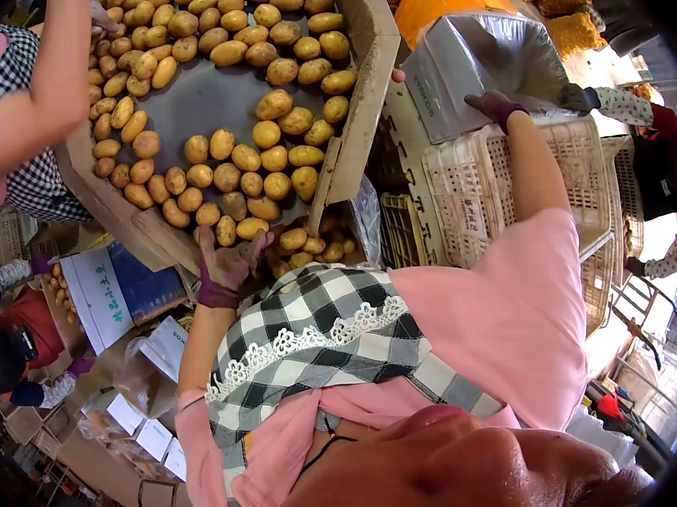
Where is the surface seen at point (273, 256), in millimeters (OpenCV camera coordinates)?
(-154, 6, 605)

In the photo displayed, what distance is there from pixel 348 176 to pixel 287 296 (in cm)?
18.6

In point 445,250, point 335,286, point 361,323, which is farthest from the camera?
point 445,250

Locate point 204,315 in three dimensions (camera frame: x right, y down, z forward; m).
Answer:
(-0.201, 0.094, 0.350)

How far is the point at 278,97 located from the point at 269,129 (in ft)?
0.181

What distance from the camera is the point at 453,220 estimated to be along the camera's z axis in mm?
631

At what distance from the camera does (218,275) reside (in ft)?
1.226

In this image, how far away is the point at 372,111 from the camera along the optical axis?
32.2 cm

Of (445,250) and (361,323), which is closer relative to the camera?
(361,323)

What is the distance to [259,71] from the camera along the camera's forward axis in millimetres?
342

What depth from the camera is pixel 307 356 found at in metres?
0.205

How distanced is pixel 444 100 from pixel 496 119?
0.178m

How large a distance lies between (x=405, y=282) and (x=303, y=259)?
0.373 meters

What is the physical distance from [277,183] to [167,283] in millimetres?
757

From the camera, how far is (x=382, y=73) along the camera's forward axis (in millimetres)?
301

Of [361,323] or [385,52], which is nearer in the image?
[361,323]

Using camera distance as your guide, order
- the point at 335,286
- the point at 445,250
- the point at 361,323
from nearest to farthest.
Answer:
the point at 361,323, the point at 335,286, the point at 445,250

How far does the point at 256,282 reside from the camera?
0.662 meters

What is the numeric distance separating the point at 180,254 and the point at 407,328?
1.181ft

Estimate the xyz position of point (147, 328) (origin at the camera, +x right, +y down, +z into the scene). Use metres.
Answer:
(-0.955, 0.381, 1.020)

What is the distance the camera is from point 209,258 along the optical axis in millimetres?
373

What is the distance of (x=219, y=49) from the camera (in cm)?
28.5
